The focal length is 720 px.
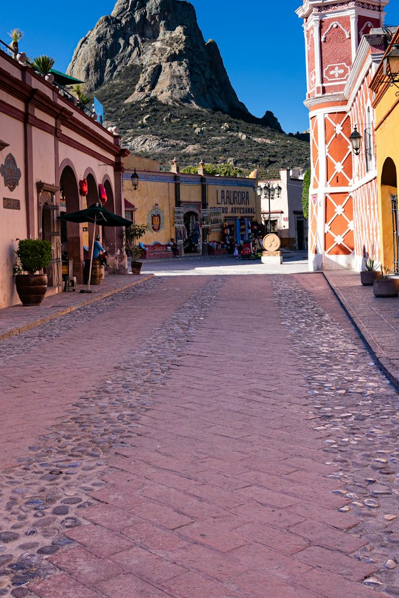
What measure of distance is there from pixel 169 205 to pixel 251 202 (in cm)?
826

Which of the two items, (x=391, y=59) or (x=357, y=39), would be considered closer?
(x=391, y=59)

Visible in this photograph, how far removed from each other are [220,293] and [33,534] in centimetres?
1428

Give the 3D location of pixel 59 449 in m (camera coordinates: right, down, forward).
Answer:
(-0.93, 0.99, 4.83)

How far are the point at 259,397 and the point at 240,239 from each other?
4302 centimetres

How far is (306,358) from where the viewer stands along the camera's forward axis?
8325mm

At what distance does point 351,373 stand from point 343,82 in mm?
18054

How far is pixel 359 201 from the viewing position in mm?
22167

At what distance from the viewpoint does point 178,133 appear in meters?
70.0

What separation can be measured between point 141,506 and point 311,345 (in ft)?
18.8

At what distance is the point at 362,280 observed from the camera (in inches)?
692

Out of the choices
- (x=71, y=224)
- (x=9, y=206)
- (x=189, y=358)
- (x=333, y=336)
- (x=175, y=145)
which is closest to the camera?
(x=189, y=358)

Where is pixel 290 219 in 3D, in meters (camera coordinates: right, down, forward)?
(6.44, -5.69, 51.03)

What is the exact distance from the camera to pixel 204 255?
46932mm

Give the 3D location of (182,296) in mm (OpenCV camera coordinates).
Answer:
(-416, -74, 17108)

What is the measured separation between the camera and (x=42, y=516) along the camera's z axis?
12.2 ft

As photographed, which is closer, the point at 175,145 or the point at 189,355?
the point at 189,355

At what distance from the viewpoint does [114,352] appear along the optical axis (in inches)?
351

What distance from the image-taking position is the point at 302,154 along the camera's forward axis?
6992 centimetres

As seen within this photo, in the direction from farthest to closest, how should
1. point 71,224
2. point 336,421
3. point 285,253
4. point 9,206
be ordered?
point 285,253 → point 71,224 → point 9,206 → point 336,421

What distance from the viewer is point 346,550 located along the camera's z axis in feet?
10.8

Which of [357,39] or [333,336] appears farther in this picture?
[357,39]

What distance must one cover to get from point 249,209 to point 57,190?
32.4 meters
